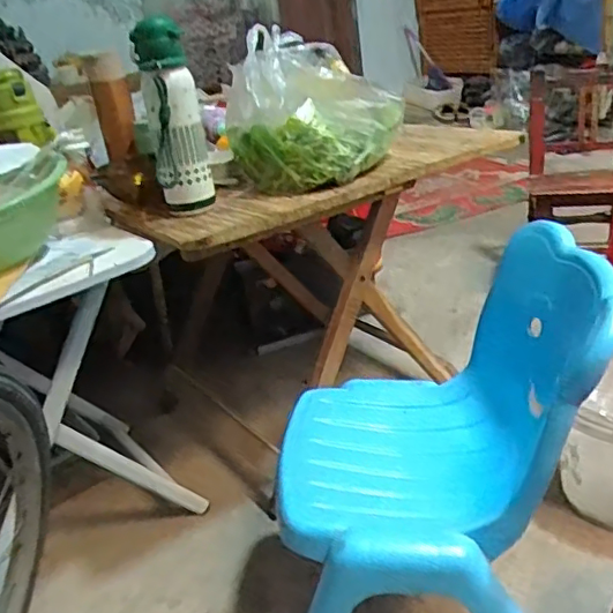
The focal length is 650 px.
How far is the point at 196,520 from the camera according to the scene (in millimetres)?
1145

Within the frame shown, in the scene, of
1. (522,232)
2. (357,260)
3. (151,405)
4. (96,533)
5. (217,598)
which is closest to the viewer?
(522,232)

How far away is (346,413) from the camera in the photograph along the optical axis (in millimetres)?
899

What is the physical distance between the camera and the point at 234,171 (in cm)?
101.7

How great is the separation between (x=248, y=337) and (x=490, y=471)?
96.0cm

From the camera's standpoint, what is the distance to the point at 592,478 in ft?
3.173

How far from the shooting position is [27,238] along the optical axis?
0.820 meters

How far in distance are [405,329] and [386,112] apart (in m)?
0.387

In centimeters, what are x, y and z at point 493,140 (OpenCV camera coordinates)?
(31.3, -27.8, 109.5)

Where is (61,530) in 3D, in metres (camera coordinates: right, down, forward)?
(-0.433, 0.397, 1.162)

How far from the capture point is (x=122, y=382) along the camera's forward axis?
1509 millimetres

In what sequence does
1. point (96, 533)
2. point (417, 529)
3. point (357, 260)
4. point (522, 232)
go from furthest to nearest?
1. point (96, 533)
2. point (357, 260)
3. point (522, 232)
4. point (417, 529)

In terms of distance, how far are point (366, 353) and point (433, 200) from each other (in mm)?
1123

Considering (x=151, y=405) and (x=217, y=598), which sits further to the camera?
(x=151, y=405)

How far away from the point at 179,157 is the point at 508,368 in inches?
19.71

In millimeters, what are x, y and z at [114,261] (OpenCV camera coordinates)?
(-238, -56, 811)

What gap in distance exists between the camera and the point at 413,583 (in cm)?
67.0

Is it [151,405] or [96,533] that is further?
[151,405]

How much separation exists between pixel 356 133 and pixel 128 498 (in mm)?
769

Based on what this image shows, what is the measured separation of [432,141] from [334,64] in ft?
1.119

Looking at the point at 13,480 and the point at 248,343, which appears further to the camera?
the point at 248,343

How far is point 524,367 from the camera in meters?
0.788

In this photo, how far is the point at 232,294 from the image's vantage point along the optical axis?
149.9 cm
